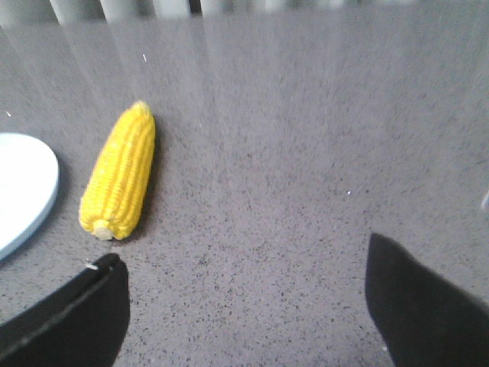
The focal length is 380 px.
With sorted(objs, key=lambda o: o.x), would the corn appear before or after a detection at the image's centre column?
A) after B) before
B
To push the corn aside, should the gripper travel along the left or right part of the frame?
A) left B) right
A
